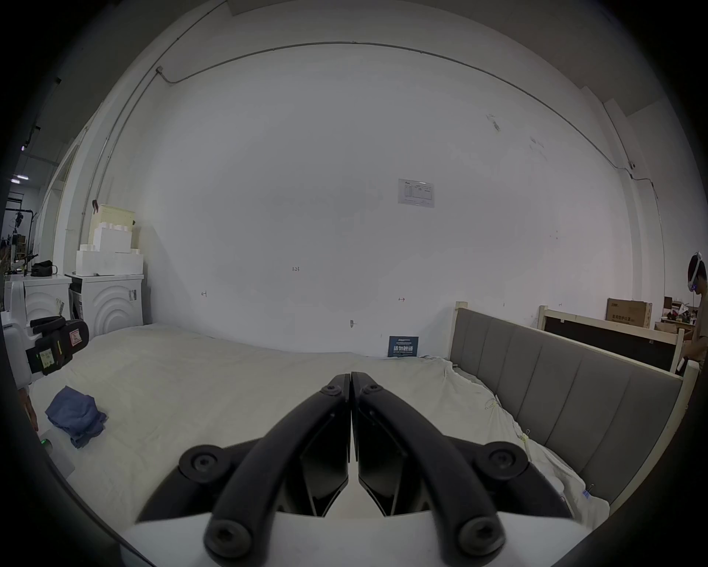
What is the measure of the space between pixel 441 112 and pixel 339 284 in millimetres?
1475

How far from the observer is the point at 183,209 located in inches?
44.37

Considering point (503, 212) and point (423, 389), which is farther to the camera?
point (503, 212)

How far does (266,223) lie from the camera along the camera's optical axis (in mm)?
1146

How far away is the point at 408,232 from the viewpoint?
3.814 feet

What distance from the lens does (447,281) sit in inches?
46.33

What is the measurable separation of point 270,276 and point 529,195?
1.965m

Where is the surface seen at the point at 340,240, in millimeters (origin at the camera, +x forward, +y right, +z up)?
(1158, -76, 245)

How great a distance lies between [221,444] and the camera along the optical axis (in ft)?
1.161

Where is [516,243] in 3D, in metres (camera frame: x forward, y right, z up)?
(1.174, 1.142, 0.287)

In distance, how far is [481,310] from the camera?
46.74 inches

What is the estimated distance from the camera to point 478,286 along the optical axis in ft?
3.876

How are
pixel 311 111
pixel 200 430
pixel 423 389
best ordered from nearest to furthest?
pixel 200 430 < pixel 423 389 < pixel 311 111

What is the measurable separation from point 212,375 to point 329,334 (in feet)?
2.191

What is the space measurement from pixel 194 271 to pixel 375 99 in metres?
1.745

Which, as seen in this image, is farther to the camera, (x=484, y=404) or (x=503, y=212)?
(x=503, y=212)

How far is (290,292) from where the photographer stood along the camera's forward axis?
1.161m

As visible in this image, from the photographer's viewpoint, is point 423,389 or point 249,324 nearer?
point 423,389

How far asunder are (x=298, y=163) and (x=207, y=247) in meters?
0.799

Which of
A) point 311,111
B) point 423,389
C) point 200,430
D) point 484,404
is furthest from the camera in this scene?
point 311,111

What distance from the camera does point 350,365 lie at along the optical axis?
98.2 centimetres

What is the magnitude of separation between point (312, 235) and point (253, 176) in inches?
22.87

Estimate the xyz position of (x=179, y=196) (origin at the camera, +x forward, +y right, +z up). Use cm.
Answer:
(112.1, -132.3, 66.0)
